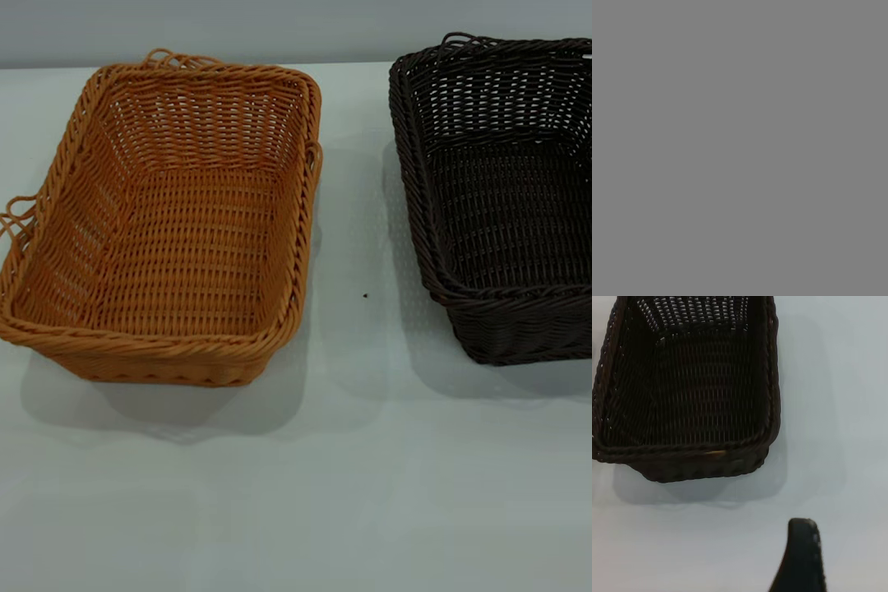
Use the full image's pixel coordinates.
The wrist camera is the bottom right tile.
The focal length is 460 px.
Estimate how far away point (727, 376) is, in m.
0.58
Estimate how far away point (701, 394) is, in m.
0.56
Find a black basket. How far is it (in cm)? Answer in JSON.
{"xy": [691, 367], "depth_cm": 59.0}
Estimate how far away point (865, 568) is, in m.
0.46
